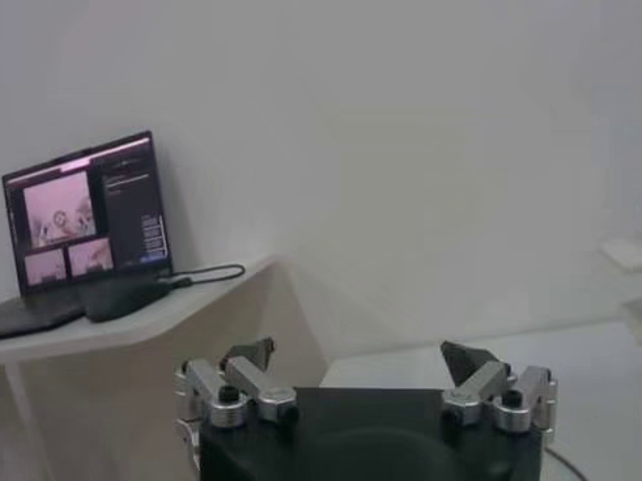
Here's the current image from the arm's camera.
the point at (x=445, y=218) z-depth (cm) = 66.4
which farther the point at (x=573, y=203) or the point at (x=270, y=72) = point at (x=270, y=72)
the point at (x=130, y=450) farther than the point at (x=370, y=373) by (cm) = 25.3
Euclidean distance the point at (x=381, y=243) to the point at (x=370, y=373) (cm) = 20.4
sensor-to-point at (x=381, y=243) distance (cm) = 69.9
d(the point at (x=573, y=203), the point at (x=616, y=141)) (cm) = 10.0
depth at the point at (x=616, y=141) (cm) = 58.1
